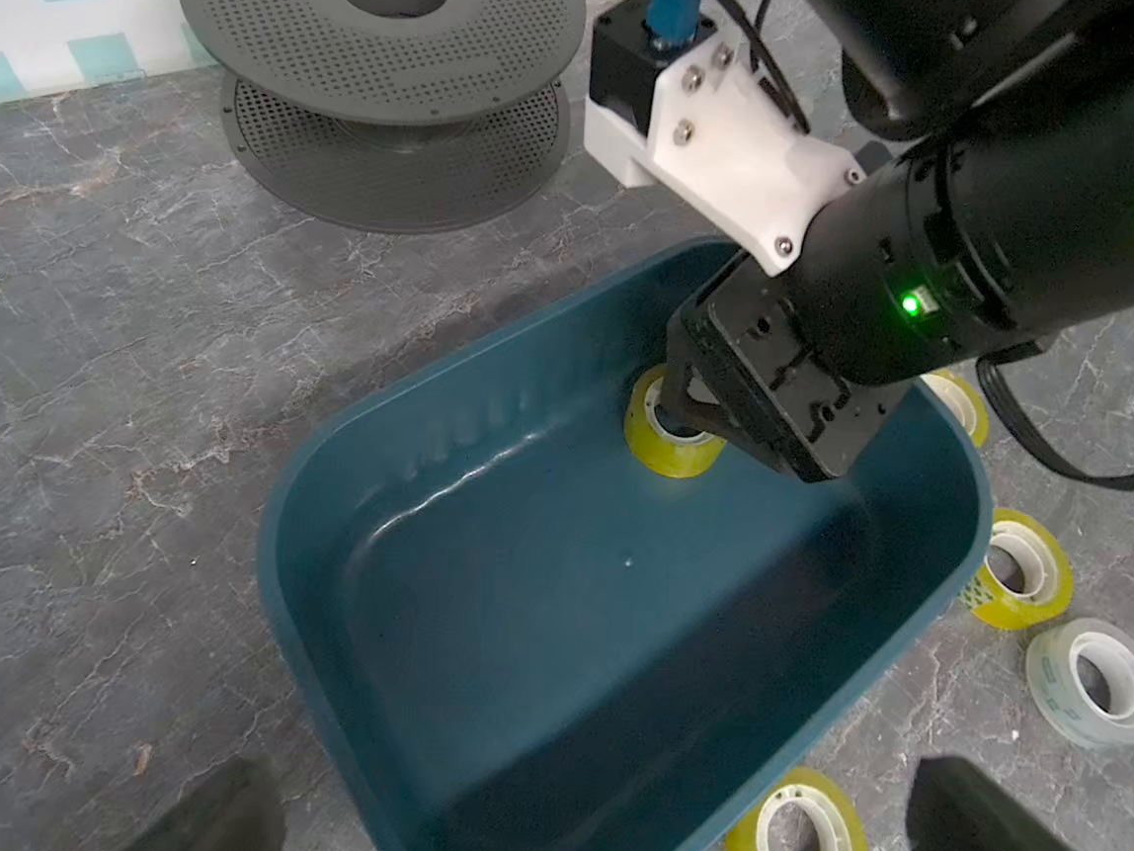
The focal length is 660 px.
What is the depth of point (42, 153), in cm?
33.8
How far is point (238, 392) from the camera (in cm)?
29.3
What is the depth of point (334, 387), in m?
0.302
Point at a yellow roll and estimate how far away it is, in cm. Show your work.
Position in the image: (1025, 607)
Opposite edges: (1002, 628), (1045, 528)
Apparent span = sqrt((1045 - 1002)**2 + (628 - 528)**2) = 109 px
Actual span ~ 5.0 cm
Distance from the camera = focal length * actual span / apparent span = 660 * 5.0 / 109 = 30.3 cm
